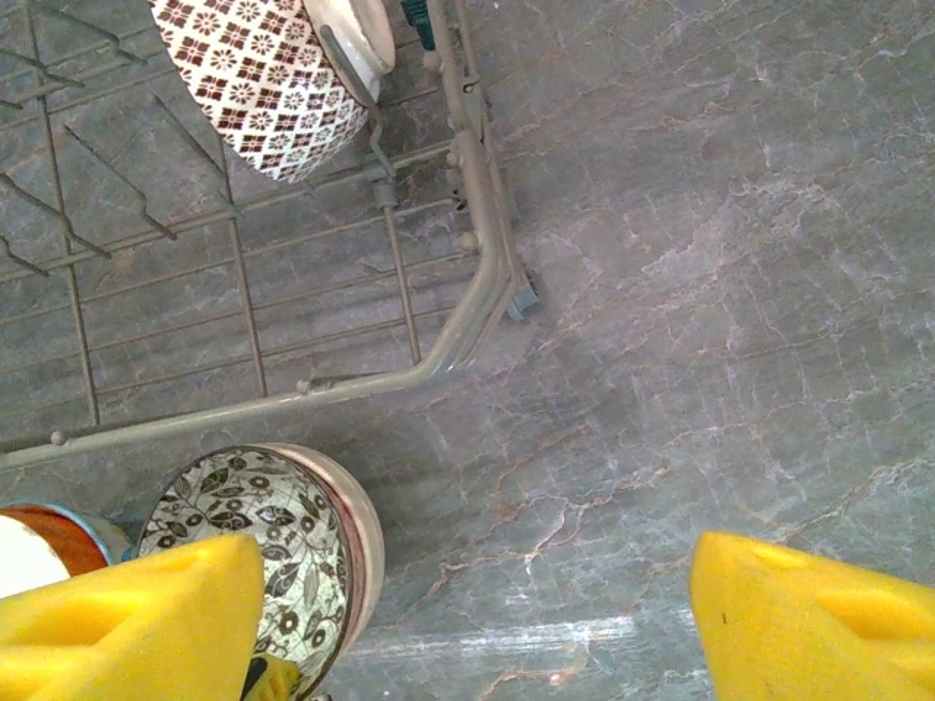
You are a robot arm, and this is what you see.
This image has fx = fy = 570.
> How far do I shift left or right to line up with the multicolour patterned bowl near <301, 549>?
Left: 3.3 in.
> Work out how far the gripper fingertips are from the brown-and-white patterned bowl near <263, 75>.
About 7.8 in.
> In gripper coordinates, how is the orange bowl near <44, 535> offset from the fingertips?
Left: 8.5 in, down: 5.4 in, forward: 5.7 in.
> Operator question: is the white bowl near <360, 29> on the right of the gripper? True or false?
False.
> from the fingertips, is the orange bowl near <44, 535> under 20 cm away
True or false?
False.
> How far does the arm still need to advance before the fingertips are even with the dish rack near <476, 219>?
About 3.6 in.
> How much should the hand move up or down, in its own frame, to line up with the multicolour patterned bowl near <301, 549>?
Down: 5.5 in.
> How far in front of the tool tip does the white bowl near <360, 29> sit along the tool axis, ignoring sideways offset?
About 7.4 in.
